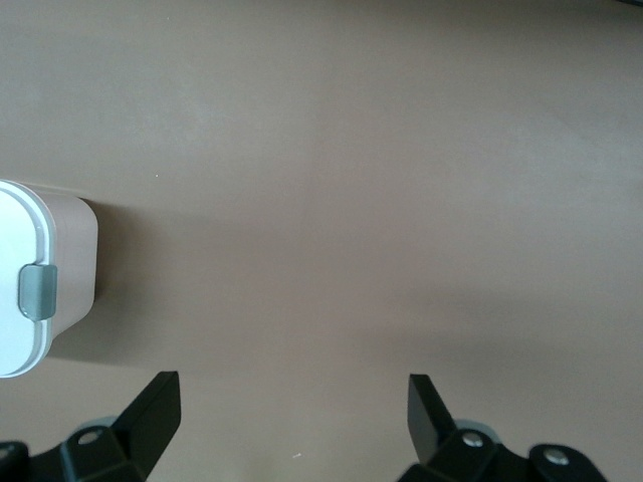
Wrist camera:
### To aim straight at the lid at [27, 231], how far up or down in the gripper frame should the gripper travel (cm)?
Up by 4.1 cm

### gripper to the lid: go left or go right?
Left

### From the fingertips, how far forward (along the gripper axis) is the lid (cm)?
27.7 cm

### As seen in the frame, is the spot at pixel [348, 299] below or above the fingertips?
Above

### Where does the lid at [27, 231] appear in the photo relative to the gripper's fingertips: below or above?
Above

